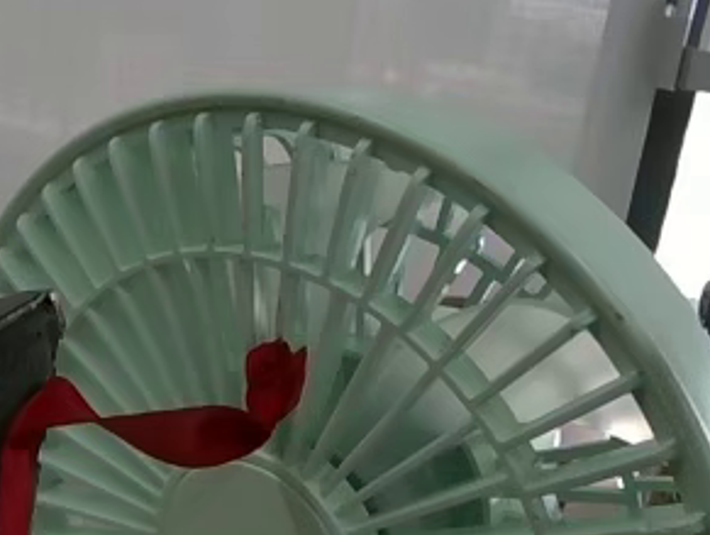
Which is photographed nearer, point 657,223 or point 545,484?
point 545,484

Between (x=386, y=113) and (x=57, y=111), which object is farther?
(x=57, y=111)

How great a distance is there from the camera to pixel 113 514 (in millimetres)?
155

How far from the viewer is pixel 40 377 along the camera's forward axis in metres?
0.095

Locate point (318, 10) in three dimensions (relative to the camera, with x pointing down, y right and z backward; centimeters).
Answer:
(-21.0, -3.0, -78.2)

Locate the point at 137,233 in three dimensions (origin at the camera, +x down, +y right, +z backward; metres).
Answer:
(-0.005, -0.034, -0.149)

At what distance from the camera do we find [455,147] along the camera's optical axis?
0.131 metres

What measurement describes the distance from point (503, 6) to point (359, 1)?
11.6 cm

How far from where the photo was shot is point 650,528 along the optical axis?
0.118 meters

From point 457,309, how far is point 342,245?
0.71 inches

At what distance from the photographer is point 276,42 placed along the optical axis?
31.16 inches

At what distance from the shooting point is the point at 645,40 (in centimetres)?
74.8

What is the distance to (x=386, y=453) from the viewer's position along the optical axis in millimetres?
135

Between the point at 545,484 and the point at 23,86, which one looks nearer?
the point at 545,484

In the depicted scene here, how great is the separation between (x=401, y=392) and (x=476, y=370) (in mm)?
12

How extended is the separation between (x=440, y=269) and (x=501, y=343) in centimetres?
1.3

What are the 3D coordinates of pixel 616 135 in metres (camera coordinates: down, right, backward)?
(-0.106, 0.210, -0.771)

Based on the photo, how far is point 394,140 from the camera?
0.130 m

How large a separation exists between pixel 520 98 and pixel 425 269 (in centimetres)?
66.8

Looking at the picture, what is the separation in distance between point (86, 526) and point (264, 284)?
5.3 centimetres

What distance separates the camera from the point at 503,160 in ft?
0.447
